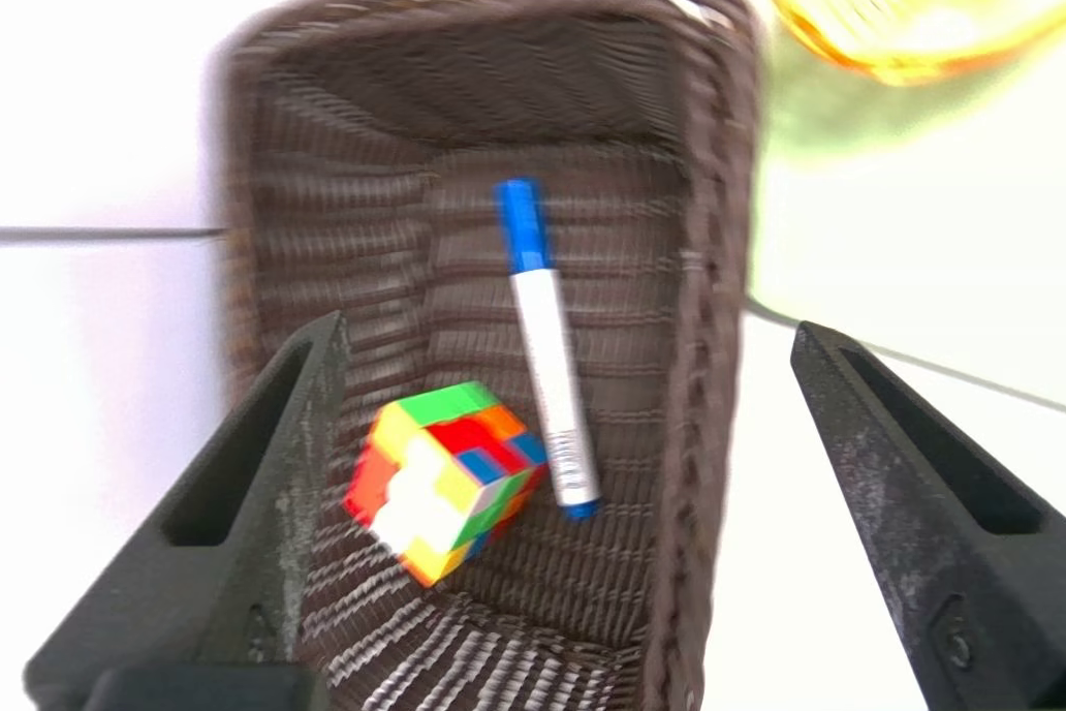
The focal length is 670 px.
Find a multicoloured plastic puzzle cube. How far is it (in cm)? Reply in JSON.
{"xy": [443, 477], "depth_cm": 26.4}
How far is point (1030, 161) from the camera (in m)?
0.210
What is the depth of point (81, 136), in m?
0.214
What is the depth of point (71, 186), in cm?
21.7
